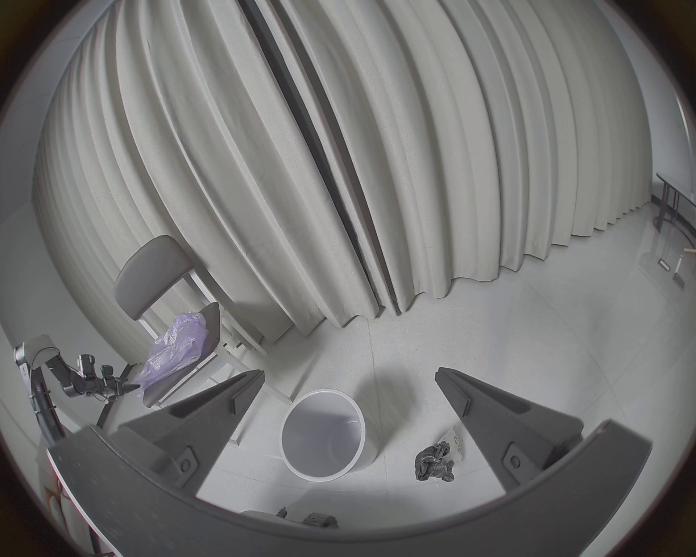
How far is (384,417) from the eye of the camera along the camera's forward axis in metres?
0.531

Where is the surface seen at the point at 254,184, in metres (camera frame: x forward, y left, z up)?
(0.558, 0.319, 0.319)

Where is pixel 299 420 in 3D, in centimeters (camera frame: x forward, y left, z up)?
(43.9, 13.6, -39.6)

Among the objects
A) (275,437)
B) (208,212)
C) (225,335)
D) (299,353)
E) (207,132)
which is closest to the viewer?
(207,132)

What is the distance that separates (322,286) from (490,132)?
85.7 centimetres

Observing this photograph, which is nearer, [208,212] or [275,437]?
[275,437]

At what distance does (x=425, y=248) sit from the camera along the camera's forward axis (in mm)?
721

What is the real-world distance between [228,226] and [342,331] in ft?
2.265

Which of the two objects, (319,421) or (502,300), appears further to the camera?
(502,300)

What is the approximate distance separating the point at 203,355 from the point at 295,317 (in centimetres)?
49.3

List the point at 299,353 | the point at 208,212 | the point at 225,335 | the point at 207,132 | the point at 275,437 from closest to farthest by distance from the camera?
1. the point at 207,132
2. the point at 275,437
3. the point at 208,212
4. the point at 299,353
5. the point at 225,335

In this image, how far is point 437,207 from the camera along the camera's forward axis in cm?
61.2

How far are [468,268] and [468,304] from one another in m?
0.167

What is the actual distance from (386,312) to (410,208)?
501mm

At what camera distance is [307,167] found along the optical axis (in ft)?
1.711

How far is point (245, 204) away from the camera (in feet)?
2.111

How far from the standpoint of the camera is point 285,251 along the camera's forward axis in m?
0.795

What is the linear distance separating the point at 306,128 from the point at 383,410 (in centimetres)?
95.3

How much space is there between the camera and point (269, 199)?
57.6cm

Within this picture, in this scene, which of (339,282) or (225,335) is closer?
(339,282)

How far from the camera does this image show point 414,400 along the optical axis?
1.767 ft

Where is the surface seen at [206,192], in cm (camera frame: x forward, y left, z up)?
(53.6, 50.5, 30.8)

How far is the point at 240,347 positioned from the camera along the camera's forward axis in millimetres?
1091
